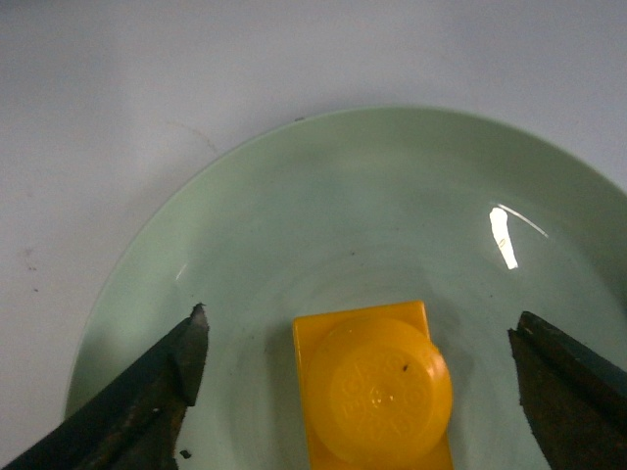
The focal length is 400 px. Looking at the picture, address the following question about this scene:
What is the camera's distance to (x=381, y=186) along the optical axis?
131 mm

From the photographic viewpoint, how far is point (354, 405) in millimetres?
84

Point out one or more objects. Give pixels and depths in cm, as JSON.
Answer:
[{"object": "pale green round plate", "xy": [392, 216], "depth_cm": 13.1}, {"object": "orange-yellow plastic studded brick", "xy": [374, 391], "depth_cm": 8.4}]

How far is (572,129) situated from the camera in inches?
5.63

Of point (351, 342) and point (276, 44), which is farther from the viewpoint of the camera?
point (276, 44)

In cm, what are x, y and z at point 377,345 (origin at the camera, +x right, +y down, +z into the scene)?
(1.0, 1.9, 7.4)

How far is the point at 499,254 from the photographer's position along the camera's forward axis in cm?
12.8

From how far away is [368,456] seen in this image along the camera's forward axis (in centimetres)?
8.1

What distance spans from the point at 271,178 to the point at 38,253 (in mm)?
87

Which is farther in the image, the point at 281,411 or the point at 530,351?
the point at 281,411

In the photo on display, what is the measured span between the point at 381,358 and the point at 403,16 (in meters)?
0.135

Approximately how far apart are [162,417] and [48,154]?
0.117 meters

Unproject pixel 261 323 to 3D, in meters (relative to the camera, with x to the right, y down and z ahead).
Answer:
(-0.020, 0.026, 0.126)

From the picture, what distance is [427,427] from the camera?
7.8 centimetres

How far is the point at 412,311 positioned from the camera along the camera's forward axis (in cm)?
8.2

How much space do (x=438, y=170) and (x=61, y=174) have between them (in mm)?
133

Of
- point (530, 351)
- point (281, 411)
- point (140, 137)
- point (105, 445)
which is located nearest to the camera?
point (105, 445)

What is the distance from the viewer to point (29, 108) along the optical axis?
14.7 centimetres
